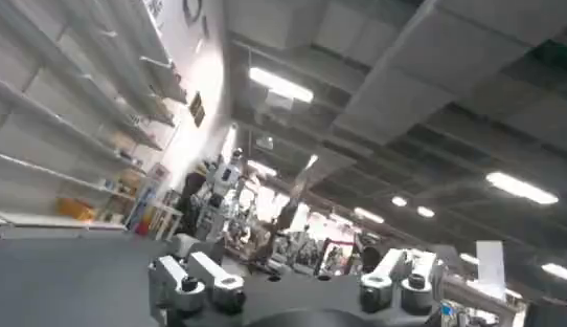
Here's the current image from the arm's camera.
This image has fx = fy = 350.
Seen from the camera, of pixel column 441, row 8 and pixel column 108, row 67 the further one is pixel column 441, row 8.
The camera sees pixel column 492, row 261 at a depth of six feet.
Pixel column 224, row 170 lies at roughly fifteen feet from the camera.
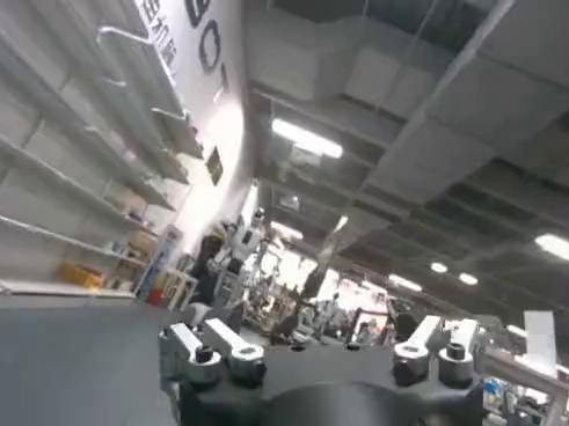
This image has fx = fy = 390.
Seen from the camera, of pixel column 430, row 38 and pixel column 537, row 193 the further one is pixel column 537, row 193.
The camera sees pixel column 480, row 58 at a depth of eleven feet.
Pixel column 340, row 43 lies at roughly fifteen feet from the camera.
